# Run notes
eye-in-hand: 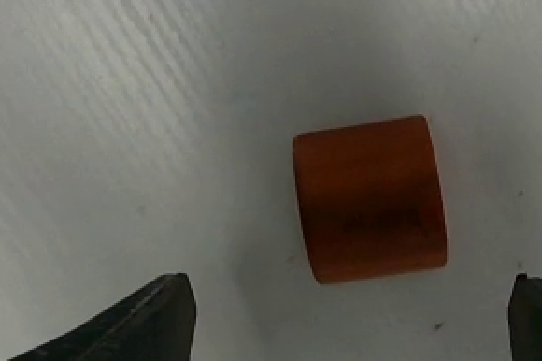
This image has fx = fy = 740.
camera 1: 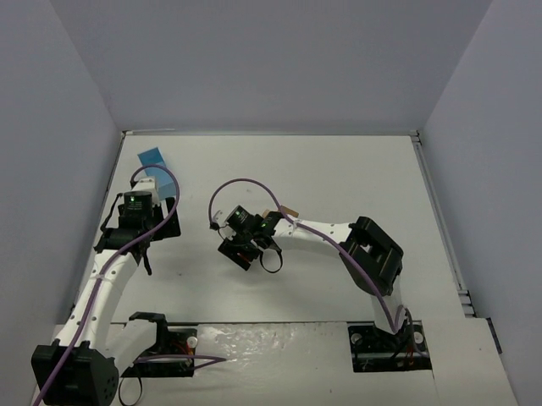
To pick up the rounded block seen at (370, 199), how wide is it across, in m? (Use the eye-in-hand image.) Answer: 0.029m
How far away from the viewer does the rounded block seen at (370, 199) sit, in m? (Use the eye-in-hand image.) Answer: 0.153m
